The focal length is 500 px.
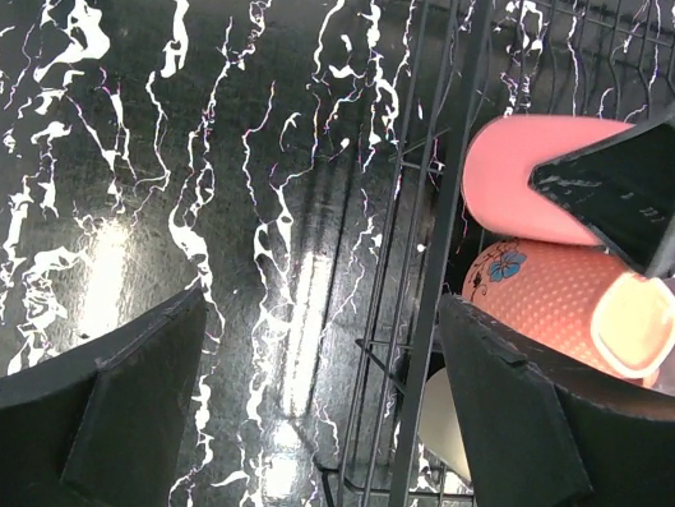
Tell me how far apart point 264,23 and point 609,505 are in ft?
1.062

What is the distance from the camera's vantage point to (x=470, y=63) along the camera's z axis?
193 mm

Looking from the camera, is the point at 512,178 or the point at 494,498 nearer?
the point at 494,498

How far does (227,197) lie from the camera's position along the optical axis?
0.319 m

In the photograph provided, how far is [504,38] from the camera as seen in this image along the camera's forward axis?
14.16 inches

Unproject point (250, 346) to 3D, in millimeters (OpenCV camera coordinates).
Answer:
(-57, 61, 327)

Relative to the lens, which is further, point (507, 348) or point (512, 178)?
point (512, 178)

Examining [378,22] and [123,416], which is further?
[378,22]

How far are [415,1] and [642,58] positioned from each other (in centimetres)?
19.2

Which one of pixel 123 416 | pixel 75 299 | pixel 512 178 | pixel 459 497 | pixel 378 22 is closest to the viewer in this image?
pixel 123 416

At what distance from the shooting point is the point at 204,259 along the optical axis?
1.042ft

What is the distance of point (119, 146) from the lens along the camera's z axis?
302 mm

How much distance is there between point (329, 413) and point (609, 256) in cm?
20.0

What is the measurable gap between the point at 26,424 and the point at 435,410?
27.7 cm

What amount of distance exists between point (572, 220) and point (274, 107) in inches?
7.55

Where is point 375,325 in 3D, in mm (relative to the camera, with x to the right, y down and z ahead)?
(26, 49, 346)

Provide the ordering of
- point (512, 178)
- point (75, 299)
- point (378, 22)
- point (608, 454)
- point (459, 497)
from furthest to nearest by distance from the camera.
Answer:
point (459, 497) → point (378, 22) → point (75, 299) → point (512, 178) → point (608, 454)

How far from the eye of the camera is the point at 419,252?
0.352m

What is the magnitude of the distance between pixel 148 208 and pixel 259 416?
0.502 ft

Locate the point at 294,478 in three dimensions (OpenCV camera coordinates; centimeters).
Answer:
(-2.9, 15.2, 33.8)

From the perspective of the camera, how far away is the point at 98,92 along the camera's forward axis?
29.8 cm

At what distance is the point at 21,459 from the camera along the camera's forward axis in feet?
0.196

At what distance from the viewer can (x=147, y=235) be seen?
309mm
